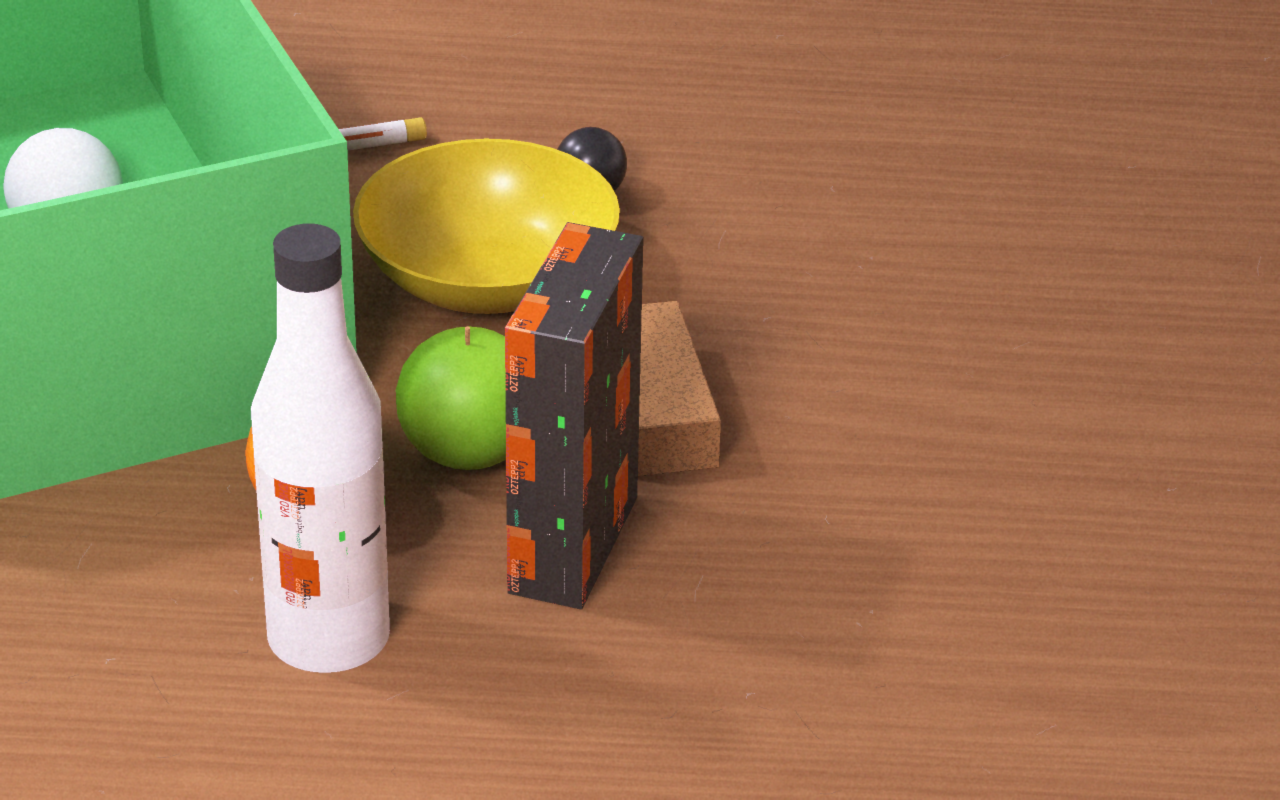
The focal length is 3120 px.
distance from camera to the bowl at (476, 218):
1.80 meters
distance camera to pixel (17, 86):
1.91 meters
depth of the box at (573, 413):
1.47 meters
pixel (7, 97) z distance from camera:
1.91 meters
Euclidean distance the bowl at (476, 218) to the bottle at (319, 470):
0.40 meters
